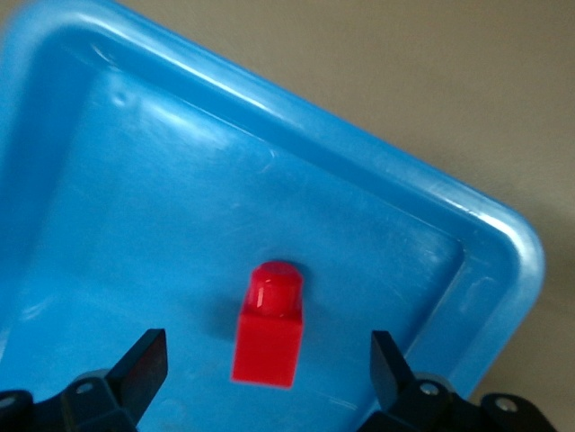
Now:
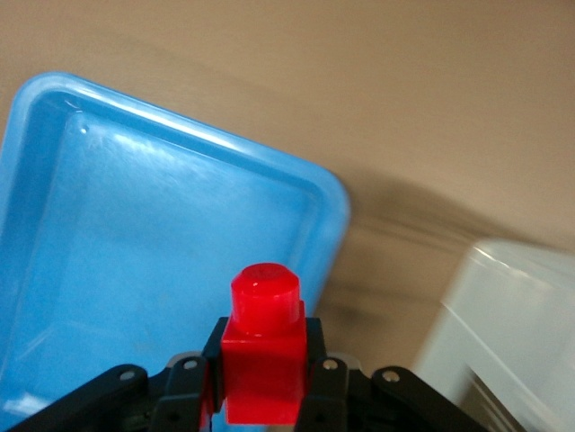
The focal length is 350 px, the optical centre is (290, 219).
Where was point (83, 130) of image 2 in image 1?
[117, 101]
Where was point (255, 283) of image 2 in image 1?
moved
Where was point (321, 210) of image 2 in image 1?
[479, 269]
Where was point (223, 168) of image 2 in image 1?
[333, 187]
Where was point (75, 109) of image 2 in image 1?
[107, 64]
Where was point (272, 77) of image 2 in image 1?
[436, 50]
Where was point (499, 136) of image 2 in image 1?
out of view
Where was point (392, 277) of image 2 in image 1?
[551, 370]
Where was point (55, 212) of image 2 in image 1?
[61, 225]
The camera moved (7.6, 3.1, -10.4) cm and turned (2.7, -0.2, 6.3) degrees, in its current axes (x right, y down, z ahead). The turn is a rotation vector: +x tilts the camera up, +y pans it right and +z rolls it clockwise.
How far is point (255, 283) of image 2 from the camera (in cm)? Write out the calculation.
Match in image 1: it moved, so can't triangulate
Depth by eye ≈ 13.1 cm
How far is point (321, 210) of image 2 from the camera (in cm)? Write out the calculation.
Match in image 1: (479, 269)
Lens distortion: small
With the camera's turn undone = (479, 269) rotated by (-2.7, 0.2, -6.3) degrees = (487, 265)
Disparity in x = 487 - 321 = 166 px
Pixels from centre = 487 - 290 = 197 px
Depth = (focal length × move right - pixels from centre × move ahead) / disparity = (350 × 7.6 - 197 × (-10.4)) / 166 = (2660 - (-2048.8)) / 166 = 4708.8 / 166 = 28.4 cm
